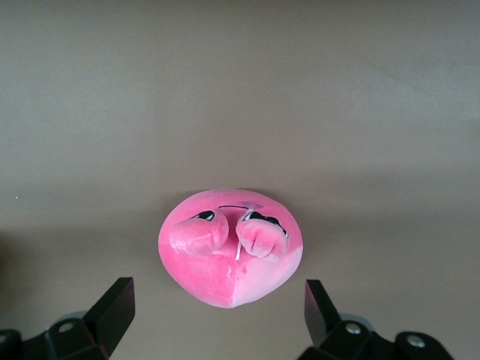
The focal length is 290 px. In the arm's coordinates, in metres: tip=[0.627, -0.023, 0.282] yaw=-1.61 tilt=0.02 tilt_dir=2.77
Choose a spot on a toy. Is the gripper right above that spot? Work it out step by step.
Toy: at (230, 245)
Spot straight below the gripper: (231, 220)
Error right in the picture ≈ -0.001 m
Error up in the picture ≈ -0.024 m
Picture right, in the arm's axes = (cos(yaw), sin(yaw)) = (cos(-1.61), sin(-1.61)) = (-0.039, -0.999)
Picture up, in the arm's axes = (-sin(yaw), cos(yaw)) = (0.999, -0.039)
Move = error right · picture right + error up · picture up = -0.001 · (-0.039, -0.999) + (-0.024) · (0.999, -0.039) = (-0.024, 0.002) m
Goal = tip + move = (0.627, -0.023) + (-0.024, 0.002) = (0.603, -0.021) m
Length of the move = √((-0.024)² + 0.002²) = 0.024 m
Lined up (within 0.02 m)? 0.024 ≥ 0.02, so no
